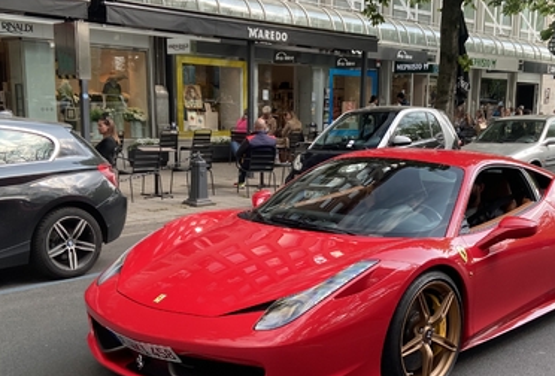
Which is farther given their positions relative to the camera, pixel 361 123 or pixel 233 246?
pixel 361 123

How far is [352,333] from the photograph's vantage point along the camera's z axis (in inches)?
136

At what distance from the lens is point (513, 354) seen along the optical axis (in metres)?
4.59

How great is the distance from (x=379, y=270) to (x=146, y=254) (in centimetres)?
153

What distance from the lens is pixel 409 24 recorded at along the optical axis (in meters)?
27.2

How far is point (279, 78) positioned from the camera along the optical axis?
2345 cm

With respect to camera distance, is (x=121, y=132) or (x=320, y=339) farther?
(x=121, y=132)

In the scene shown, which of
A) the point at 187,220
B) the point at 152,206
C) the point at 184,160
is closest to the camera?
the point at 187,220

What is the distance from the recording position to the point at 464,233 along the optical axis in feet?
13.9

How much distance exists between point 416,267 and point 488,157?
1581 millimetres

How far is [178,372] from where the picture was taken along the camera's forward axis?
353cm

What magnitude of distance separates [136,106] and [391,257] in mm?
16712

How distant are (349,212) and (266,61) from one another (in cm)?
1770

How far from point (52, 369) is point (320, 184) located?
212cm

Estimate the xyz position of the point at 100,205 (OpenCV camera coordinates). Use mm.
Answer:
(-1709, 175, 7057)

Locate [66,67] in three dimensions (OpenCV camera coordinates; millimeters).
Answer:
(-3371, -1920, 11864)

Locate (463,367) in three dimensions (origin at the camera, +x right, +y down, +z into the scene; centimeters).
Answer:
(120, 116, 438)

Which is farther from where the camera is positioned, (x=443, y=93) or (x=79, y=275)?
(x=443, y=93)

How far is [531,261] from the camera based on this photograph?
183 inches

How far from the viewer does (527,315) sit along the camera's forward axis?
474 cm

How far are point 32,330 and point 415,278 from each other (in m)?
2.95

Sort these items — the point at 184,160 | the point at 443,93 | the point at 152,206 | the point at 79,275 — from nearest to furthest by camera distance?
the point at 79,275
the point at 152,206
the point at 443,93
the point at 184,160

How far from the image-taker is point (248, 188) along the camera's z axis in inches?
539
